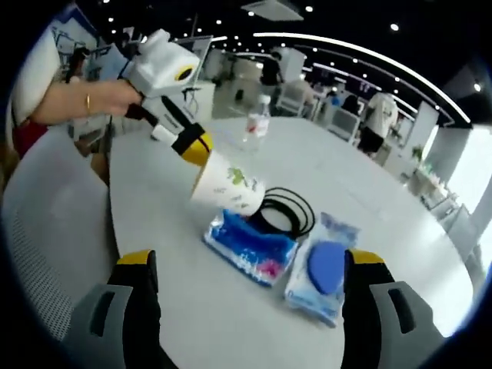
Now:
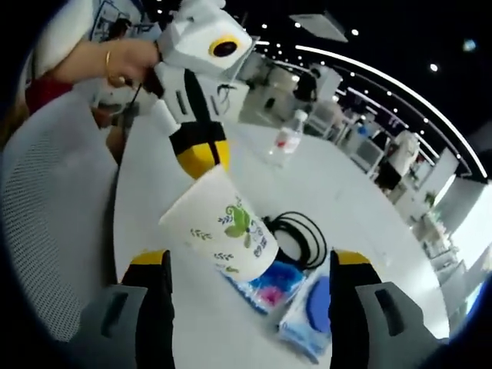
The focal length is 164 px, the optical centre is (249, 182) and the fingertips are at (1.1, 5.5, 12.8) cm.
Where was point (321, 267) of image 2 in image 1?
[313, 232]
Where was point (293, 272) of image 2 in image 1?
[285, 241]
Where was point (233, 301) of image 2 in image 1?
[235, 280]
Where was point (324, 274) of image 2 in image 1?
[317, 240]
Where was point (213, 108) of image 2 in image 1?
[188, 114]
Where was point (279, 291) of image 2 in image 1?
[276, 263]
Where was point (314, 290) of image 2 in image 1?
[311, 256]
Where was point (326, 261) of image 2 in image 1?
[316, 227]
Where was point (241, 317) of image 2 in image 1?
[244, 292]
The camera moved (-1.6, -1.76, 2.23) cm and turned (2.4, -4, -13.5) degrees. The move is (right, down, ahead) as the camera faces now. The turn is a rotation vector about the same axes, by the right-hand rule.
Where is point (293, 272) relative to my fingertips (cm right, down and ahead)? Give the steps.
Match in image 1: (285, 241)
Lens distortion: too large to triangulate
Estimated depth ≈ 18.7 cm
Right of the camera ≈ 5.9 cm
Down from the camera ≈ 12.0 cm
From the fingertips = (right, down, depth) - fingertips = (5.9, 12.0, 18.7) - (1.1, 5.5, 12.8) = (4.8, 6.5, 5.9) cm
Between the fingers? no
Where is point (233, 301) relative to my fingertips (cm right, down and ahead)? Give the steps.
Match in image 1: (235, 280)
Lens distortion: too large to triangulate
Estimated depth ≈ 17.0 cm
Right of the camera ≈ -2.0 cm
Down from the camera ≈ 15.6 cm
From the fingertips = (right, down, depth) - fingertips = (-2.0, 15.6, 17.0) - (1.1, 5.5, 12.8) = (-3.1, 10.1, 4.2) cm
Between the fingers? no
